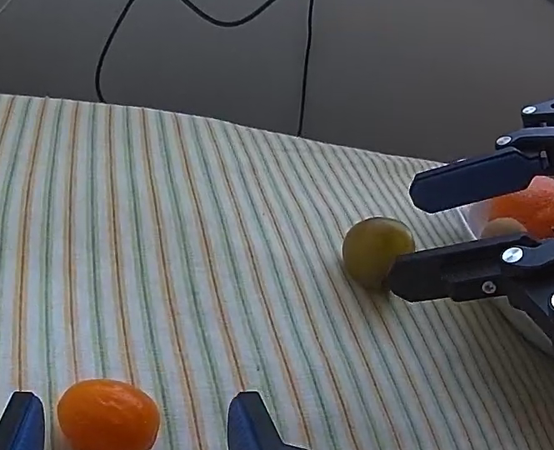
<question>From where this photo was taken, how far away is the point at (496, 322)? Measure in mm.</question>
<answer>254 millimeters</answer>
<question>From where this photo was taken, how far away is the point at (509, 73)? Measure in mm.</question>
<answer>583 millimeters</answer>
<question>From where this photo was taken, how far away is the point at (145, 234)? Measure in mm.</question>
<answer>206 millimeters</answer>
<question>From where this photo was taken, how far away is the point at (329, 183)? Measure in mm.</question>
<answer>292 millimeters</answer>
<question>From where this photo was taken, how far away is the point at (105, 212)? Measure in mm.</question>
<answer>208 millimeters</answer>
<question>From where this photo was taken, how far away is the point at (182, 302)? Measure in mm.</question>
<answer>186 millimeters</answer>
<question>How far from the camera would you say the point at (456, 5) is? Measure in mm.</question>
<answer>507 millimeters</answer>
